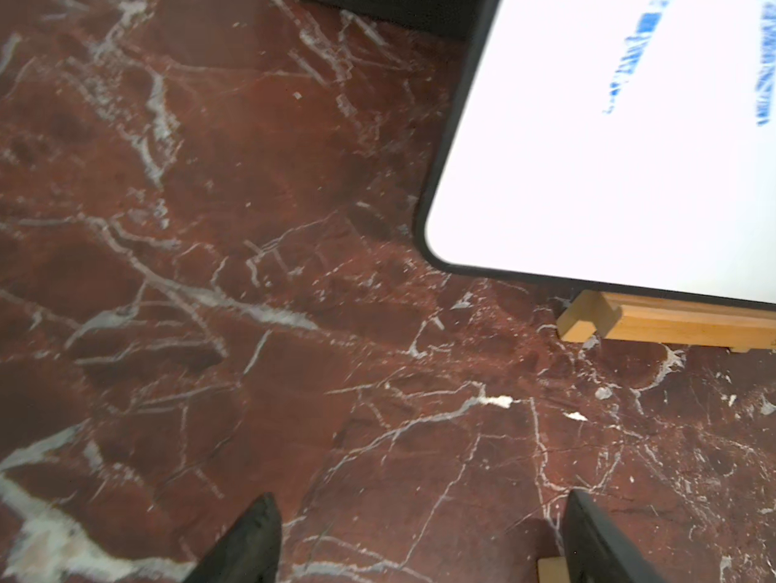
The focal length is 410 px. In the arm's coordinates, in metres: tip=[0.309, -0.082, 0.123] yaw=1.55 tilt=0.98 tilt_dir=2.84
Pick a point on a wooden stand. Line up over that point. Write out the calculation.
Wooden stand: at (607, 314)
Where the gripper would land: (327, 500)
Error right in the image: about 0.128 m
Error up in the image: about 0.081 m
Image right, in the arm's axes = (cos(yaw), sin(yaw)) = (cos(1.55), sin(1.55)) = (0.021, 1.000)
Image up, in the arm's axes = (-sin(yaw), cos(yaw)) = (-1.000, 0.021)
Move = error right * image right + error up * image up = 0.128 * (0.021, 1.000) + 0.081 * (-1.000, 0.021) = (-0.078, 0.130) m
Goal = tip + move = (0.309, -0.082) + (-0.078, 0.130) = (0.231, 0.048) m
Distance to move = sqrt((-0.078)^2 + 0.130^2) = 0.152 m
Lined up before the move (within 0.02 m)? 0.152 >= 0.02, so no
